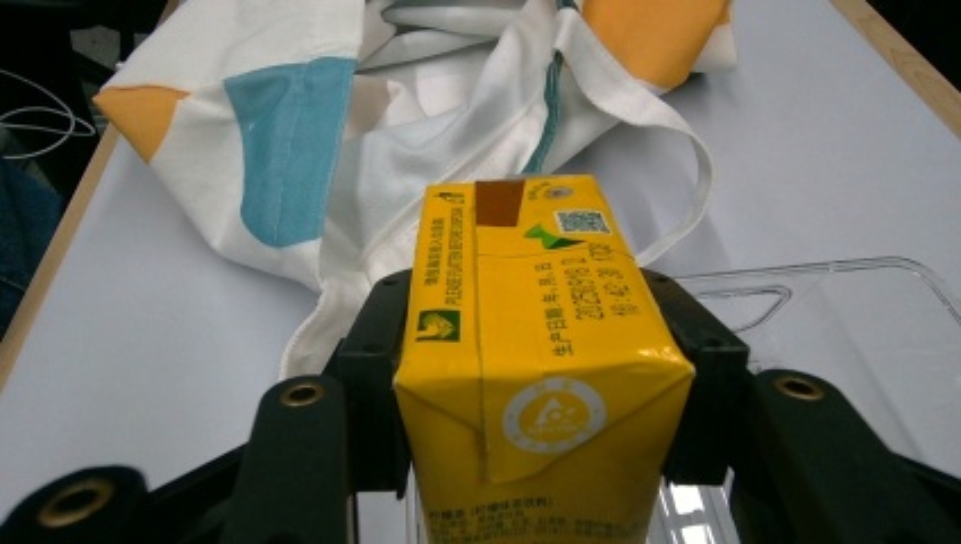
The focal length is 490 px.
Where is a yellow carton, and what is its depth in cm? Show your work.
Location: (545, 375)
Opposite edges: (402, 360), (683, 360)
Apparent span = 683 - 402 = 281 px
True span ≈ 3.9 cm
Depth = focal length × true span / apparent span = 490 × 3.9 / 281 = 6.8 cm
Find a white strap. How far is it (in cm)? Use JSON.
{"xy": [615, 91], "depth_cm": 23.4}
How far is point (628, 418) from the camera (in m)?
0.071
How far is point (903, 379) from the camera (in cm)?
21.4
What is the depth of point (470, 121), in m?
0.216
